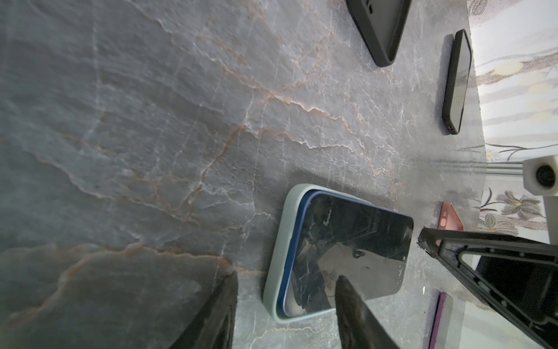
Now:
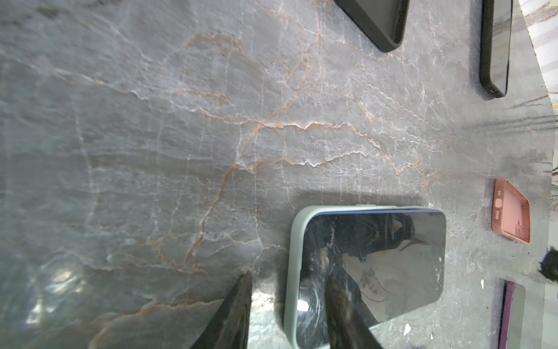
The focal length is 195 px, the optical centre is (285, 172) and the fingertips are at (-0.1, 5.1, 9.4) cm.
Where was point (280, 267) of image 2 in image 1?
[267, 236]
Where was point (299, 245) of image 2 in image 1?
[292, 217]
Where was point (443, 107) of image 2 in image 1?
[414, 129]
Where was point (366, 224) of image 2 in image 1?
[357, 212]
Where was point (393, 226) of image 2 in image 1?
[375, 220]
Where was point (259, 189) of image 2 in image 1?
[260, 155]
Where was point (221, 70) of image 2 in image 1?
[244, 31]
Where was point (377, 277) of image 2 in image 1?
[356, 261]
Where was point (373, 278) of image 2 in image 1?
[352, 262]
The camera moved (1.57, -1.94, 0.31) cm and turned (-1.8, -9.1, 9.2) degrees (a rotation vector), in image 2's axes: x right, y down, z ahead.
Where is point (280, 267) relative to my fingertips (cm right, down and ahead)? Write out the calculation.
In image 1: (267, 236)
Lens distortion: small
With the camera's turn undone = (267, 236) rotated by (1.8, 9.1, -9.2) degrees = (308, 229)
Disparity in y = 229 - 267 = -38 px
Pixels from centre = 229 - 172 = 57 px
Depth = (focal length * move down - pixels from centre * move ahead) / disparity = (195 * (-1.94) - 57 * 0.31) / (-38) = (-378.3 - 17.67) / (-38) = -395.97 / (-38) = 10.4 cm
Right of the camera ≈ -0.3 cm
Down from the camera ≈ 4.8 cm
From the fingertips = (right, down, depth) - fingertips = (-0.3, 4.8, 10.4) - (-0.1, 5.1, 9.4) = (-0.2, -0.3, 1.0) cm
If I closed now, would that point be between the fingertips? maybe
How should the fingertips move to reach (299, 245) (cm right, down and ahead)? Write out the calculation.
In image 1: (292, 217)
Lens distortion: small
With the camera's turn undone = (292, 217) rotated by (1.8, 9.1, -9.2) degrees = (330, 207)
Disparity in y = 207 - 245 = -38 px
Pixels from centre = 207 - 172 = 35 px
Depth = (focal length * move down - pixels from centre * move ahead) / disparity = (195 * (-1.94) - 35 * 0.31) / (-38) = (-378.3 - 10.85) / (-38) = -389.15 / (-38) = 10.2 cm
Right of the camera ≈ 0.8 cm
Down from the camera ≈ 3.6 cm
From the fingertips = (right, down, depth) - fingertips = (0.8, 3.6, 10.2) - (-0.1, 5.1, 9.4) = (0.9, -1.5, 0.8) cm
If I closed now, would that point be between the fingertips? maybe
